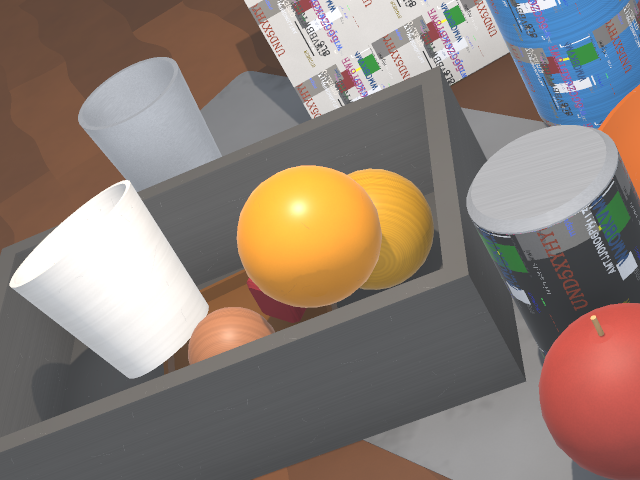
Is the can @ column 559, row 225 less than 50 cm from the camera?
nope

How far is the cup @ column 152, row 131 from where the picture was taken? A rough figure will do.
94 cm

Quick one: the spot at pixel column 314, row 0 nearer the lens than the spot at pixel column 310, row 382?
nope

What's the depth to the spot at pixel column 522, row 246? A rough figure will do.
69 cm

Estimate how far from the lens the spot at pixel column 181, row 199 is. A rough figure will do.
93 cm

